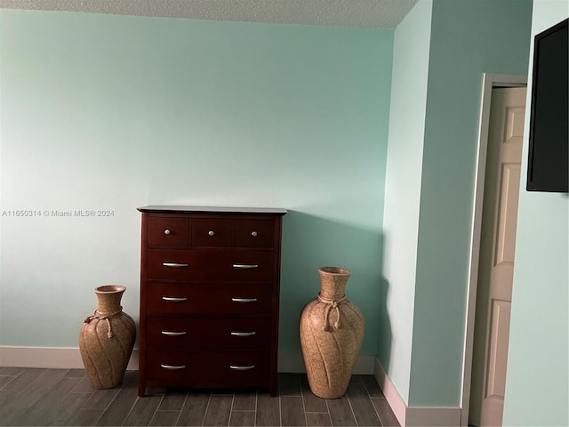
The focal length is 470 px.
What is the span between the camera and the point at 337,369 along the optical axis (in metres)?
2.96

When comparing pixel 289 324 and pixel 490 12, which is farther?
pixel 289 324

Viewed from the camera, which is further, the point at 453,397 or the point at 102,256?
the point at 102,256

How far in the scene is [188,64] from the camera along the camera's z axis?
10.6 ft

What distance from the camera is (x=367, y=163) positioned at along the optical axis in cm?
333

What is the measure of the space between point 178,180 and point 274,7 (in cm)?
131

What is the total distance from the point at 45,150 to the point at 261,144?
1.50 m

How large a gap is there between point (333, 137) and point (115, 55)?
1.61 metres

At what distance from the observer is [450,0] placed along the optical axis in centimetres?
252

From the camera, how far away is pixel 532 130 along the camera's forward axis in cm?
148

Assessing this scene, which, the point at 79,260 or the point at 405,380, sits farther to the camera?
the point at 79,260

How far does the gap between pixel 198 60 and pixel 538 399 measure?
2.79 m

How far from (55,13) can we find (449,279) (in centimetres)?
308

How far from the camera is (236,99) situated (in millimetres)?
3277

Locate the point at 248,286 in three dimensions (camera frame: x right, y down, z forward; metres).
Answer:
(-0.23, 0.46, 2.95)

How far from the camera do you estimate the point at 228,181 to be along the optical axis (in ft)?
10.9

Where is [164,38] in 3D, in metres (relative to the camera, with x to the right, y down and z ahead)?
(-0.83, -1.20, 3.22)

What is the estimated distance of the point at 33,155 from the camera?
3248 mm

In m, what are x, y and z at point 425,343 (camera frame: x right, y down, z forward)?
(0.80, 0.74, 2.66)

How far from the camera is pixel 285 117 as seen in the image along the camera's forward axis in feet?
10.8

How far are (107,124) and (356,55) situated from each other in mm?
1810
